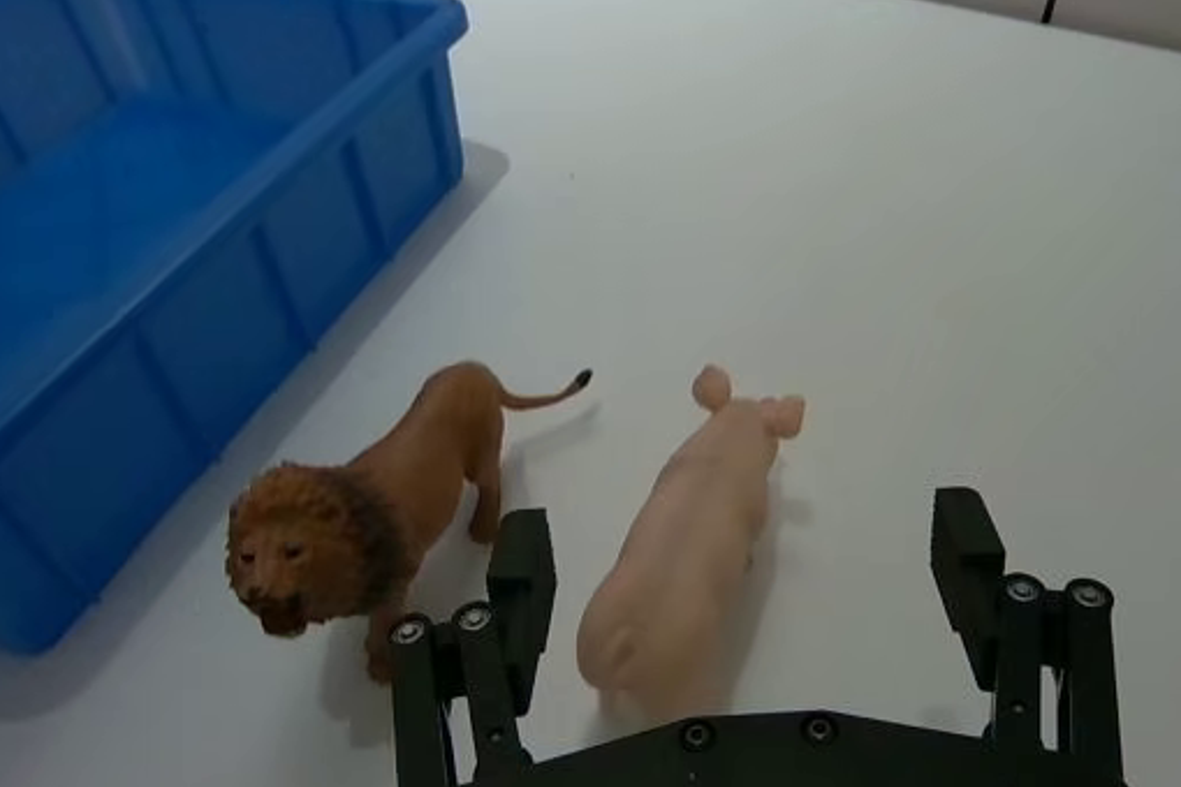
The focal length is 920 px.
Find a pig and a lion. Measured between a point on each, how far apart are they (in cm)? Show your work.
Pig: pixel (686, 521), depth ≈ 21.3 cm
Lion: pixel (360, 515), depth ≈ 18.6 cm
Offset across the image ≈ 6.7 cm
Depth offset = 21.3 − 18.6 = 2.7 cm
Distance = √(offset across the image² + depth offset²) = √(6.7² + 2.7²) = 7.2 cm
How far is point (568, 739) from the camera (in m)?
0.218
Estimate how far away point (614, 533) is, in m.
0.258
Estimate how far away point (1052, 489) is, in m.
0.276
